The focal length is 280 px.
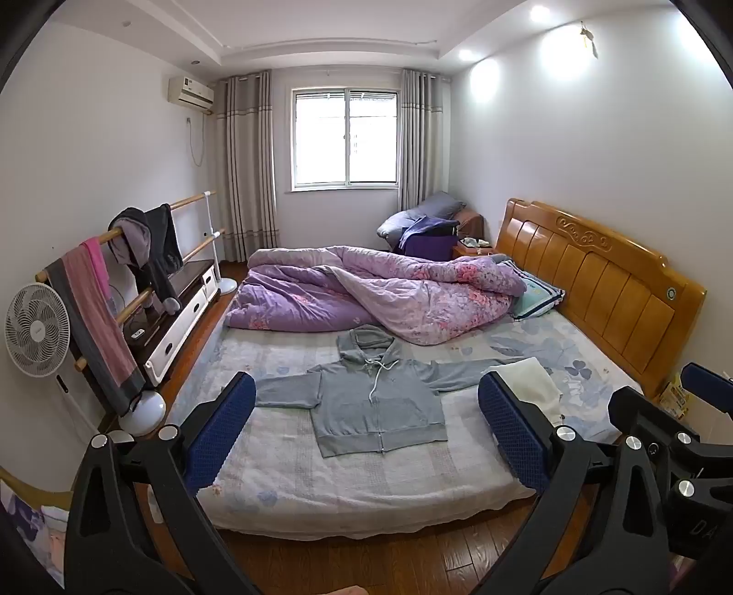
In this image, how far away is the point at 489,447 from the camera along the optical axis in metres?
0.770

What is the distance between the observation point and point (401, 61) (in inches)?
106.46

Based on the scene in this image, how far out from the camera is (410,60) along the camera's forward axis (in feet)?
8.690

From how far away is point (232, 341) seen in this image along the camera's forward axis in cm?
126.4

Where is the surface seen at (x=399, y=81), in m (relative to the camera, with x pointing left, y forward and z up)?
(-0.460, 3.068, 2.981)

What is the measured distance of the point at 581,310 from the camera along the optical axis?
1336 millimetres

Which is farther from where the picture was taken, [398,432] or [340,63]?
[340,63]

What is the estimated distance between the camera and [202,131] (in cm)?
263.0

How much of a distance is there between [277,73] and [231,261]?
268.6 cm

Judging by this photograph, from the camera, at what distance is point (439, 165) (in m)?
3.555

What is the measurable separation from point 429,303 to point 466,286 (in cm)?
25.5

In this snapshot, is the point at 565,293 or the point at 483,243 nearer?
the point at 565,293

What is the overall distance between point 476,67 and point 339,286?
3.152 m

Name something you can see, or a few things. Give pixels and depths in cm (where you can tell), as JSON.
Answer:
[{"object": "grey zip-front hooded sweatshirt", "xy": [376, 403], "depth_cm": 98.0}, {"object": "white fan", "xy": [36, 330]}, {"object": "clothes rail", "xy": [136, 305], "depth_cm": 134.9}, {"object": "crumpled purple floral quilt", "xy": [376, 293], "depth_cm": 143.3}, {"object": "wide bed", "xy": [284, 476], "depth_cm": 68.6}, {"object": "carved orange wooden headboard", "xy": [595, 270], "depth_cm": 123.3}]

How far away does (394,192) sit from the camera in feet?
11.939

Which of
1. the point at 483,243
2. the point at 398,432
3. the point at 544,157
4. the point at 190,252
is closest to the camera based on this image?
the point at 398,432

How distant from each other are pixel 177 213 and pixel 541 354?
10.708 feet

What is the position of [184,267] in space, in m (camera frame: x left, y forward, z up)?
(1.853, 2.421, 0.286)
